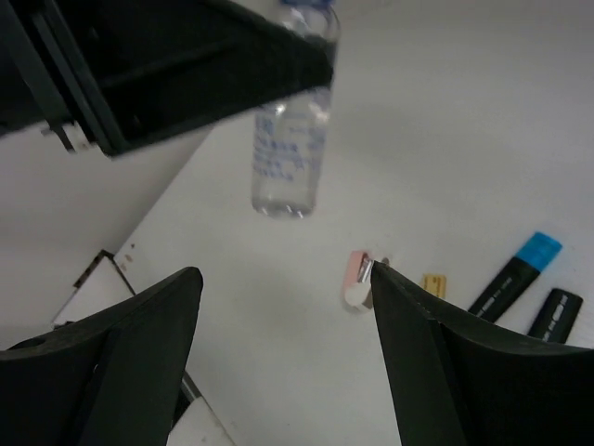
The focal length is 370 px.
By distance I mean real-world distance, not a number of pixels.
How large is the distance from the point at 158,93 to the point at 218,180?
1.728 feet

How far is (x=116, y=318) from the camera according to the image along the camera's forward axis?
91 mm

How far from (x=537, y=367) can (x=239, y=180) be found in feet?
1.946

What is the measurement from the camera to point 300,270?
18.61 inches

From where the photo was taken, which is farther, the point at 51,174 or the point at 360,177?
the point at 51,174

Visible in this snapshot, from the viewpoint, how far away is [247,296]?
499 mm

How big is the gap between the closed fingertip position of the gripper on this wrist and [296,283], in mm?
323

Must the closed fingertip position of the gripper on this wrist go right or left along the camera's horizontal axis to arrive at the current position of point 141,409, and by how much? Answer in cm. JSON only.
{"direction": "left", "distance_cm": 3.5}

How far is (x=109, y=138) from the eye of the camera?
12.5 cm

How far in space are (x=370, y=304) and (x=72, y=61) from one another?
1.133 ft

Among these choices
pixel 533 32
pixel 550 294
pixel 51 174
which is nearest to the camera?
pixel 550 294

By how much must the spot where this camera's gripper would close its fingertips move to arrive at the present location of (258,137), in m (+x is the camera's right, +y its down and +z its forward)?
(-0.012, -0.056, 0.003)

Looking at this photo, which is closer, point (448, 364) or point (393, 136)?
point (448, 364)

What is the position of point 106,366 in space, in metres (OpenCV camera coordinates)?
(-0.041, 0.030, 0.077)

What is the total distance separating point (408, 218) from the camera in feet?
1.398

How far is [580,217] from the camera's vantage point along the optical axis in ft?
1.103

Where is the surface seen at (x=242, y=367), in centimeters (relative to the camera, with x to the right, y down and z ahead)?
(-7.0, 17.5, 45.3)

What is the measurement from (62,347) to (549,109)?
18.97 inches

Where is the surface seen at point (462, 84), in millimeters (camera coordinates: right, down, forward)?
(212, -183, 471)

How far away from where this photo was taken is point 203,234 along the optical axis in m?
0.604

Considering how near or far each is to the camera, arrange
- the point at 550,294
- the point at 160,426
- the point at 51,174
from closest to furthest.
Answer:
the point at 160,426 < the point at 550,294 < the point at 51,174

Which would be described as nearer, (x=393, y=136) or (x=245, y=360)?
(x=245, y=360)

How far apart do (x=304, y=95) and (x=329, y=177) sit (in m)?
0.382

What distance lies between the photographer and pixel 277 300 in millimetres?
470

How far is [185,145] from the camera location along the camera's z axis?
759mm

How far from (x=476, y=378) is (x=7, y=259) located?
31.37 inches

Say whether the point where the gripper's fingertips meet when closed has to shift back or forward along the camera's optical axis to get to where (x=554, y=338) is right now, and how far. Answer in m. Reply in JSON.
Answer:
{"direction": "forward", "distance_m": 0.147}
